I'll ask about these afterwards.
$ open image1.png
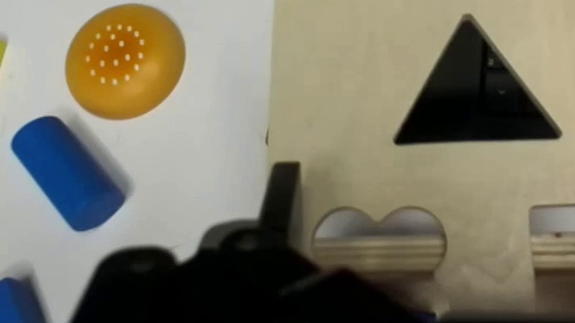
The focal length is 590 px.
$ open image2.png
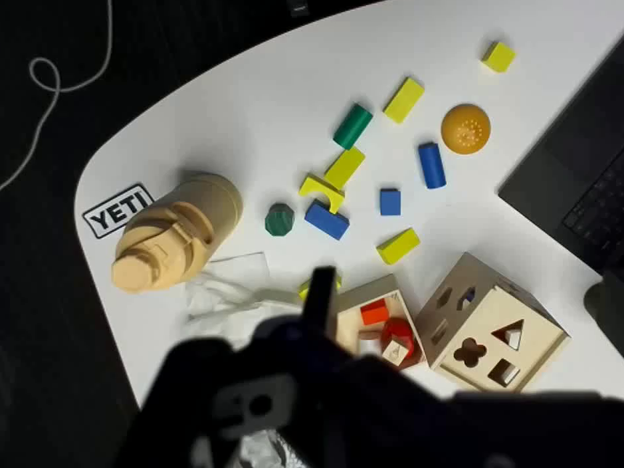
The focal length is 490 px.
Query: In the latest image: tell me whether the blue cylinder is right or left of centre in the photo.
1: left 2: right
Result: 2
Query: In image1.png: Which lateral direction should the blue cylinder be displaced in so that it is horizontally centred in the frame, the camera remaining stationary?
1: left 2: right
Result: 2
